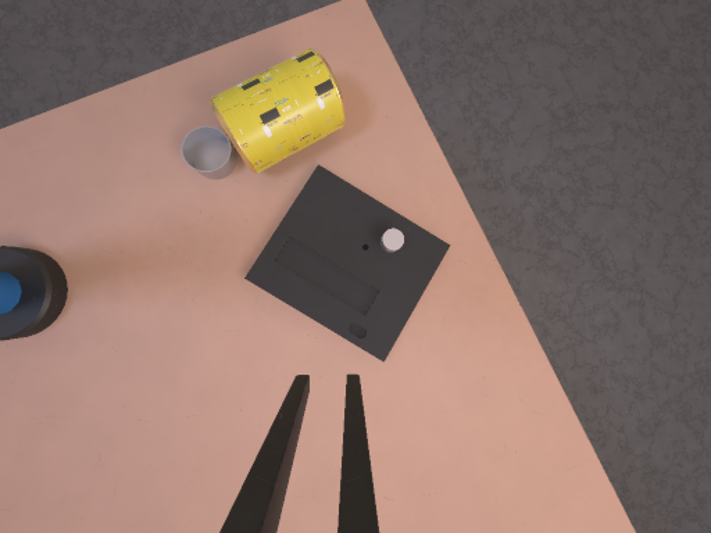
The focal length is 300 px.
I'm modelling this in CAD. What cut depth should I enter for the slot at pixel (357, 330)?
5 mm
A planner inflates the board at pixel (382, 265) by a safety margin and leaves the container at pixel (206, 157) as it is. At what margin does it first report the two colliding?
75 mm
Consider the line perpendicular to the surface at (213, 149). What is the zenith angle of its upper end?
0°
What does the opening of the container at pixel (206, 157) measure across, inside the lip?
46 mm
